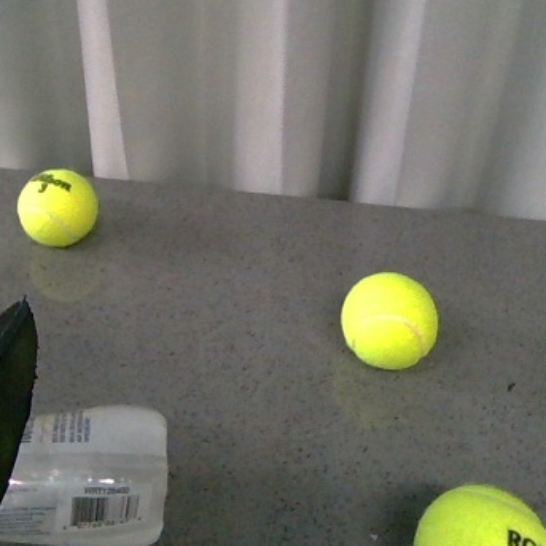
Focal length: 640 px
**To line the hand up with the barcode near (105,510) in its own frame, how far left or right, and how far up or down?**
0.072 m left, 0.218 m down

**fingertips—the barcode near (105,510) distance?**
0.253 m

